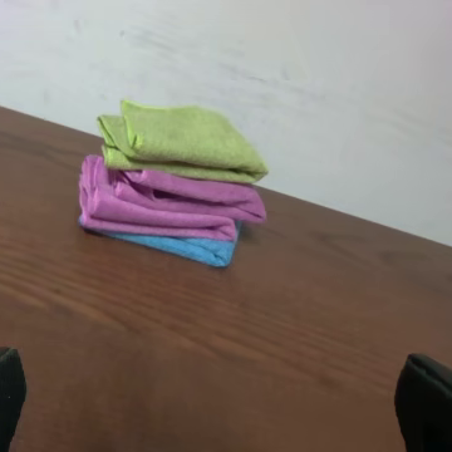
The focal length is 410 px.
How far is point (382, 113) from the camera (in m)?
0.59
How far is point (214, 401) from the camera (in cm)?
28.1
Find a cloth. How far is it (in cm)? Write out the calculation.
Position in the image: (183, 142)
Edges: (102, 133), (253, 148)
Size in the image = √((253 − 102)² + (148 − 133)²) = 152 px
Actual size ≈ 15.2 cm
Distance from the camera = focal length × actual size / size in the image = 410 × 15.2 / 152 = 41.0 cm
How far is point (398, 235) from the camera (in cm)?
62.6
